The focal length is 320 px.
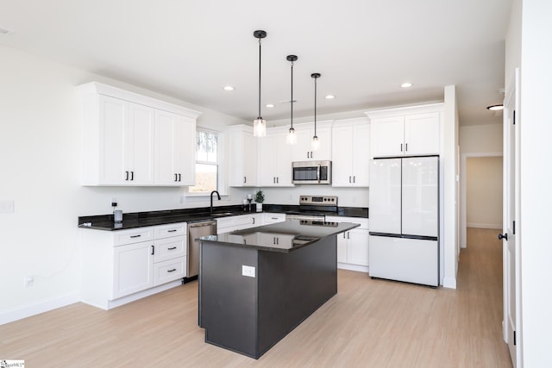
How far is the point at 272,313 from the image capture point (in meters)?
2.72

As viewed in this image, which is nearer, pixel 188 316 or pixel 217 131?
pixel 188 316

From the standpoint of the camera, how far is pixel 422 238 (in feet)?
14.3

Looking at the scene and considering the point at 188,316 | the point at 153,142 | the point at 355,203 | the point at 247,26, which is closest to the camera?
the point at 247,26

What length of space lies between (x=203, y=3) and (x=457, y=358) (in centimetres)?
336

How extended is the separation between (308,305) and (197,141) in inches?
132

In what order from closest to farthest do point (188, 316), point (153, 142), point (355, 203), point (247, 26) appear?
point (247, 26) < point (188, 316) < point (153, 142) < point (355, 203)

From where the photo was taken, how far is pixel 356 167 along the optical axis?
529cm

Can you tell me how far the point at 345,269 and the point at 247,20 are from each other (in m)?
3.96

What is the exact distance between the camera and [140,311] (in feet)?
11.4

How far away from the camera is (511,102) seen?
243 centimetres

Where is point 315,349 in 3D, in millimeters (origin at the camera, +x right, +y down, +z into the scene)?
(324, 1368, 2670)

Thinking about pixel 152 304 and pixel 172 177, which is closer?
pixel 152 304

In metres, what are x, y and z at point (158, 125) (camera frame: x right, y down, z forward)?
(-1.57, -0.78, 4.30)

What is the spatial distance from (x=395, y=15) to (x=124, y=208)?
3.74 metres

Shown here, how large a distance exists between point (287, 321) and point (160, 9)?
282 centimetres

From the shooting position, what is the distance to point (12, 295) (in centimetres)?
321

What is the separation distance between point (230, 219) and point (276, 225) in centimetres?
174

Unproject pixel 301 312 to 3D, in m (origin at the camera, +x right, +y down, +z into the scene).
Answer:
(0.25, 1.26, 3.17)

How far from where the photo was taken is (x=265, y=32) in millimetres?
2863

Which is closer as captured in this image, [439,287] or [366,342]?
[366,342]

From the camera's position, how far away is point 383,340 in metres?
2.82

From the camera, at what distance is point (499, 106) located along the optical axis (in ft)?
18.0
